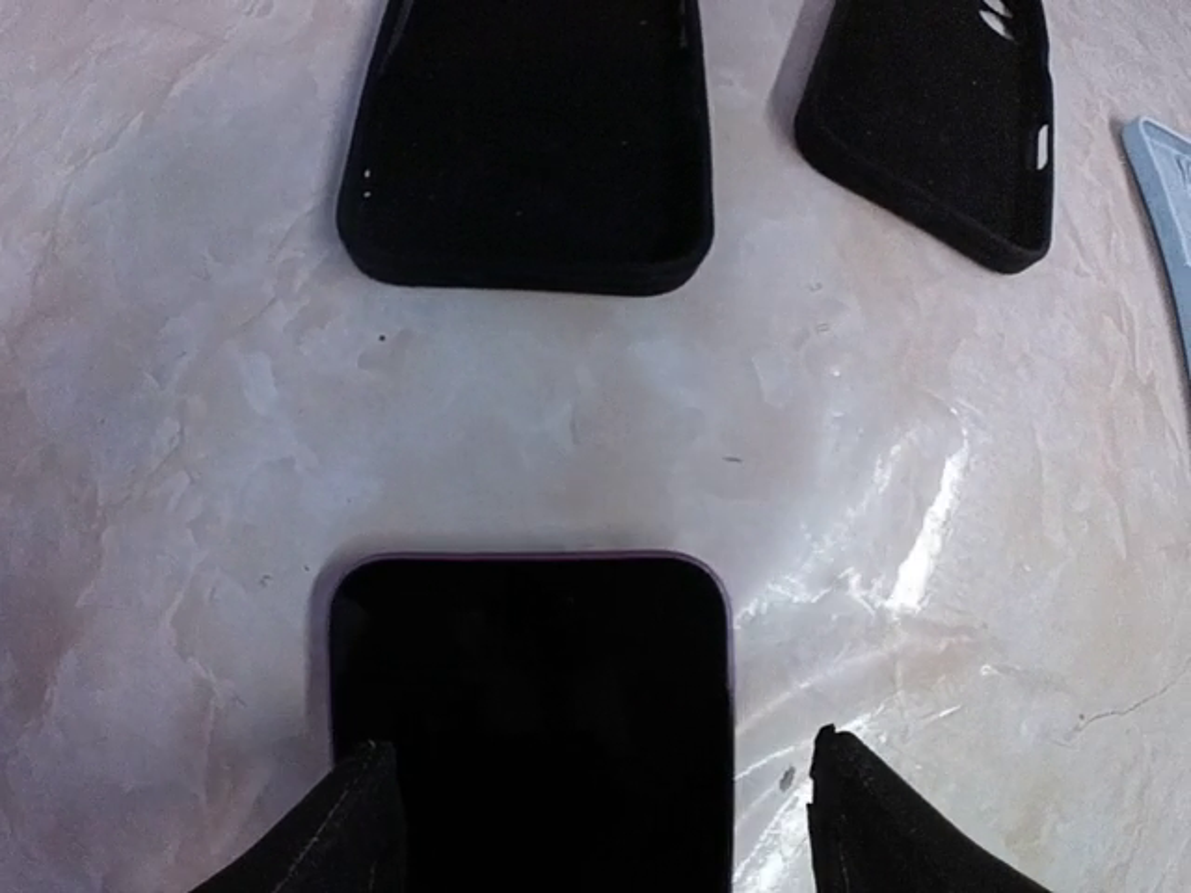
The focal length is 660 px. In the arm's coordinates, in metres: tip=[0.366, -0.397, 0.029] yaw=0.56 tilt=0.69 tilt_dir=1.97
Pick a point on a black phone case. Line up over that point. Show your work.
Black phone case: at (927, 106)
Going straight down, the gripper lands at: (595, 752)
Error right in the image ≈ 0.098 m
Error up in the image ≈ 0.154 m
Image right, in the arm's axes = (cos(yaw), sin(yaw)) = (cos(0.56), sin(0.56)) = (0.847, 0.531)
Image up, in the arm's axes = (-sin(yaw), cos(yaw)) = (-0.531, 0.847)
Move = error right × image right + error up × image up = 0.098 × (0.847, 0.531) + 0.154 × (-0.531, 0.847) = (0.001, 0.182) m
Goal = tip + move = (0.366, -0.397) + (0.001, 0.182) = (0.367, -0.215) m
Length of the move = √(0.001² + 0.182²) = 0.182 m
Lined up before moving (within 0.02 m)? 0.182 ≥ 0.02, so no
